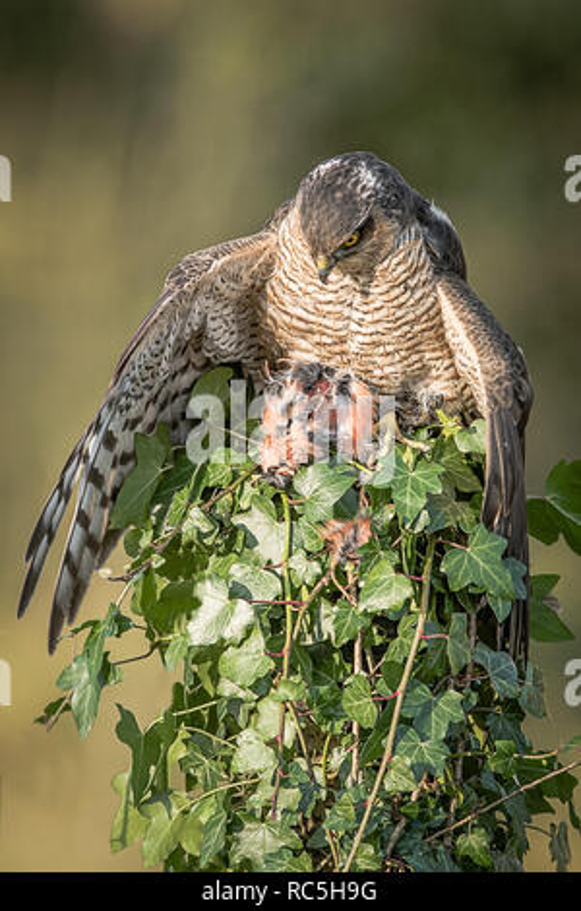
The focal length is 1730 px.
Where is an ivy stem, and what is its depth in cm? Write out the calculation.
Position in the image: (397, 704)
Opposite edges: (347, 871), (432, 537)
Span in pixels = √((432 − 347)² + (871 − 537)²) = 345 px
Real span ≈ 12.4 cm
Depth = focal length × real span / span in pixels = 1730 × 12.4 / 345 = 62.2 cm
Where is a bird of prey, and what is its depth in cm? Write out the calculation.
Position in the image: (306, 311)
Opposite edges: (43, 508), (465, 283)
Span in pixels = √((465 − 43)² + (508 − 283)²) = 478 px
Real span ≈ 21.9 cm
Depth = focal length × real span / span in pixels = 1730 × 21.9 / 478 = 79.3 cm
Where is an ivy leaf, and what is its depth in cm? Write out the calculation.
Position in the image: (90, 673)
Opposite edges: (80, 733), (111, 605)
Span in pixels = √((111 − 80)² + (733 − 605)²) = 132 px
Real span ≈ 5.0 cm
Depth = focal length × real span / span in pixels = 1730 × 5.0 / 132 = 65.5 cm
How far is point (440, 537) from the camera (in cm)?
64.9
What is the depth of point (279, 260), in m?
0.807
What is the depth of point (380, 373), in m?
0.805
